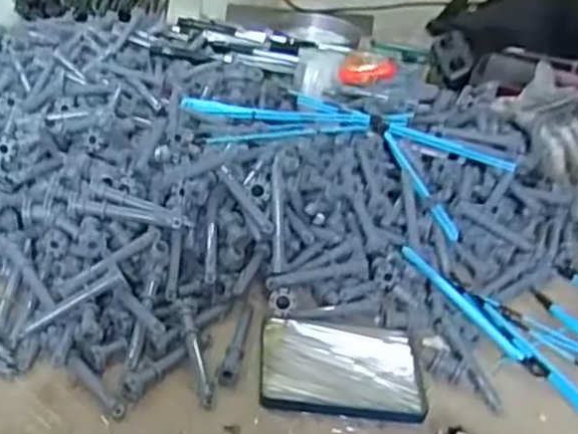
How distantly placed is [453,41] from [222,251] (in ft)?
1.958

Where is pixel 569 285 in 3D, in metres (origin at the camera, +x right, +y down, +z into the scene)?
(0.269, 0.071, 0.695)

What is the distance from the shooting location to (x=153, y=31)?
3.180ft

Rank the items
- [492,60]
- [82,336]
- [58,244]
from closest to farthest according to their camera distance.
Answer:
[82,336]
[58,244]
[492,60]

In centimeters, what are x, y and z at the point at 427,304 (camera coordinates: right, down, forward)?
(12.2, 8.1, 62.2)

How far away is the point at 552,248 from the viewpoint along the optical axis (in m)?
0.730

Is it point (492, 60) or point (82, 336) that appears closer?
point (82, 336)

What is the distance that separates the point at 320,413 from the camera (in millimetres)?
504

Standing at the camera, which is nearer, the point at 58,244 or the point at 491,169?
the point at 58,244

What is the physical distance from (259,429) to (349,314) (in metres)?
0.153

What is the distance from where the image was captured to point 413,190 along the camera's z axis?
68.7 centimetres

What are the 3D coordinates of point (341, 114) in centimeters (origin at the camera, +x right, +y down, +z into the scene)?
(5.3, -10.5, 77.6)

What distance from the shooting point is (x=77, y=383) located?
487 millimetres

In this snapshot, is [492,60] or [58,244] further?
[492,60]

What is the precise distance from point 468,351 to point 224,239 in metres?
0.229

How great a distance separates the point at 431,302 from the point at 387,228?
8.7 cm

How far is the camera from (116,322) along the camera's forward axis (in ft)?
1.722

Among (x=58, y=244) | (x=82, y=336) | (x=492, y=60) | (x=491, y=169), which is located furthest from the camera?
(x=492, y=60)

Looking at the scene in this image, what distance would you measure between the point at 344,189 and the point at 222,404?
0.803 feet

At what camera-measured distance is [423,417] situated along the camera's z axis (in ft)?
1.680

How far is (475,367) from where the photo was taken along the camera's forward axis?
569 mm

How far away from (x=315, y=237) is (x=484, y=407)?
202 mm

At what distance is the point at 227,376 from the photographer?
507mm
